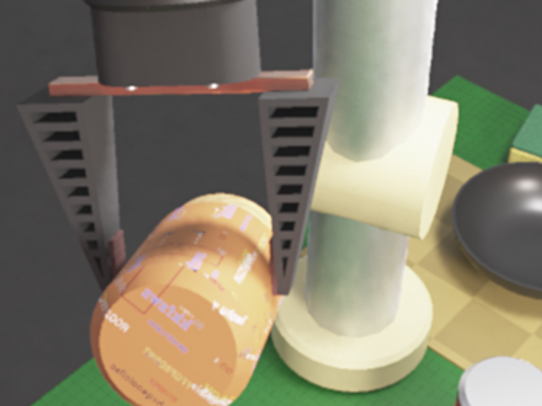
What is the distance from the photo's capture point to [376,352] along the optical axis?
861mm

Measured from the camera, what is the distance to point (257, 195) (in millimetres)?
2154

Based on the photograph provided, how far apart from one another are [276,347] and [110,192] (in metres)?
0.44

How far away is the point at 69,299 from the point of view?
1954 millimetres

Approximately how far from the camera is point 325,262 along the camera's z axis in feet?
2.72

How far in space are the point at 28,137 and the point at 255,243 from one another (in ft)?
6.08

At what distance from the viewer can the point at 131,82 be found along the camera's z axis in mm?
445

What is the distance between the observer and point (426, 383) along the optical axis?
34.97 inches

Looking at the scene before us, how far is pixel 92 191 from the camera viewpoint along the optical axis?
18.47 inches

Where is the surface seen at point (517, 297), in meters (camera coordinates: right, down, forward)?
(0.210, 0.081, 0.952)

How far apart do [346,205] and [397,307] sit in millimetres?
148

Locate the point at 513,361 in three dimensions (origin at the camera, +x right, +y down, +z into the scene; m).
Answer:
(0.162, 0.106, 0.749)

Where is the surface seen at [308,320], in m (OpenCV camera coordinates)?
(0.029, 0.092, 0.883)

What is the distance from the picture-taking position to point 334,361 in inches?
33.72

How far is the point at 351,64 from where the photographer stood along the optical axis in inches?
26.76
